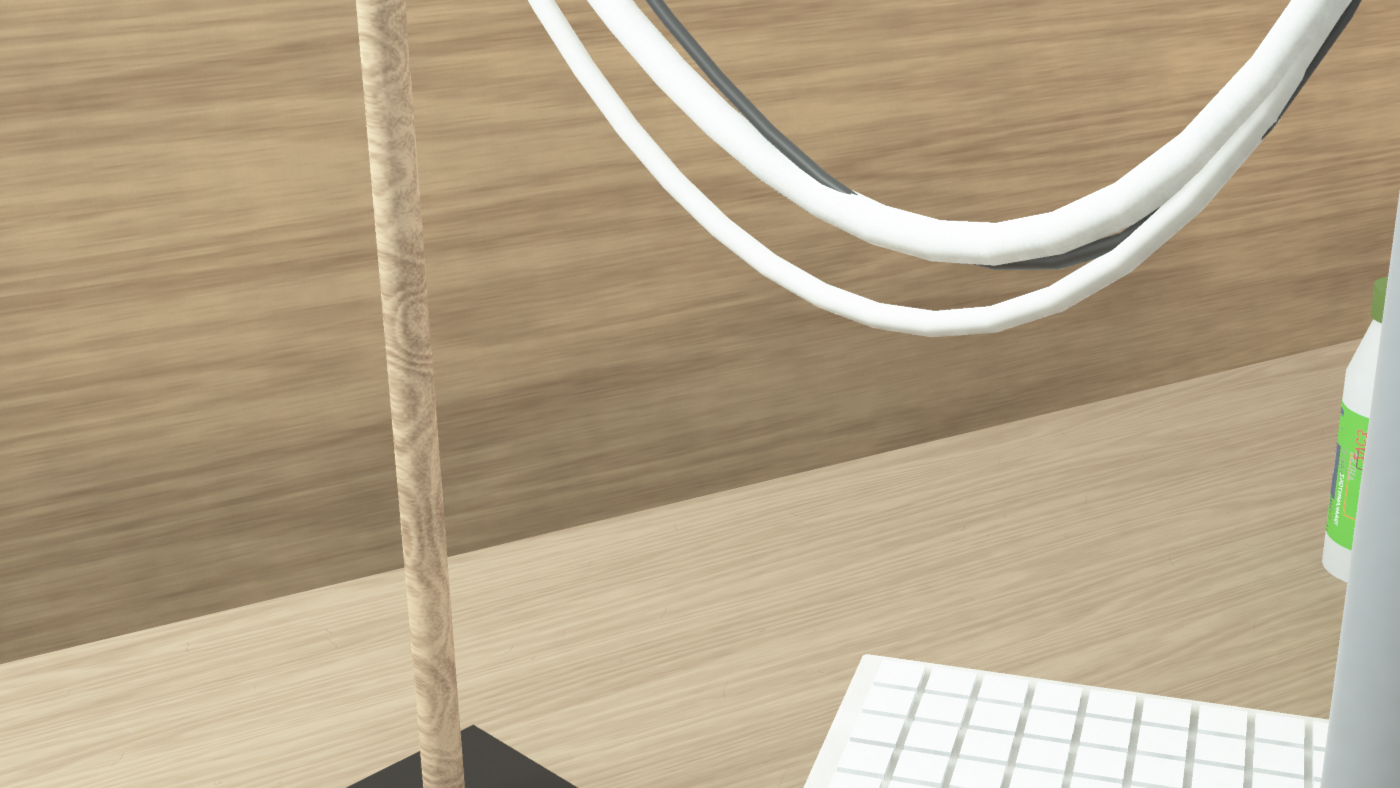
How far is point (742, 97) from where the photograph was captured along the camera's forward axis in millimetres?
400

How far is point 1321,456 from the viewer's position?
872 millimetres

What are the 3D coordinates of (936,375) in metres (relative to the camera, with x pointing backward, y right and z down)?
(-1.025, 0.135, -0.011)

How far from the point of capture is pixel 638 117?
0.882m

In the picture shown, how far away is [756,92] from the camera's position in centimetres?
90.8

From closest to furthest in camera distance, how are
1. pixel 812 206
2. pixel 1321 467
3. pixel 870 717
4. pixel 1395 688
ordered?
pixel 1395 688 → pixel 812 206 → pixel 870 717 → pixel 1321 467

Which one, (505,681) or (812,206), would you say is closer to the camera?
(812,206)

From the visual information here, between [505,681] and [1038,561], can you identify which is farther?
[1038,561]

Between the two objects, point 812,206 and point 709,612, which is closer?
point 812,206

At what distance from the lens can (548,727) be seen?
65.8cm

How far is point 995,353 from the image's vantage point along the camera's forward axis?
1.040 meters

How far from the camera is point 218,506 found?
844mm

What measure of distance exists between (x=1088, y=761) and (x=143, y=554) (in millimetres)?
455

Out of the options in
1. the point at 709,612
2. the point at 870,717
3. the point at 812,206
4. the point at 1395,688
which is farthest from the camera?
the point at 709,612

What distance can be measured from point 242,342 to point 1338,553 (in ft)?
1.611

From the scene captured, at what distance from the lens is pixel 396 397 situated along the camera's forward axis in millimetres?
525

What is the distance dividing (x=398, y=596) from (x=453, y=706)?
19.4 centimetres

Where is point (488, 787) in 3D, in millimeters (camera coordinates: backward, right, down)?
(-597, -70, 131)

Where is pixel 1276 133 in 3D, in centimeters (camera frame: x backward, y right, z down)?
(-108.9, 35.0, -15.8)

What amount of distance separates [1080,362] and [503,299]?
1.244 feet

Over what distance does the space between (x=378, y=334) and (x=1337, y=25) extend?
0.615 meters

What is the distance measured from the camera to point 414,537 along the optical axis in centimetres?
54.1

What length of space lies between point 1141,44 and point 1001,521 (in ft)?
1.139
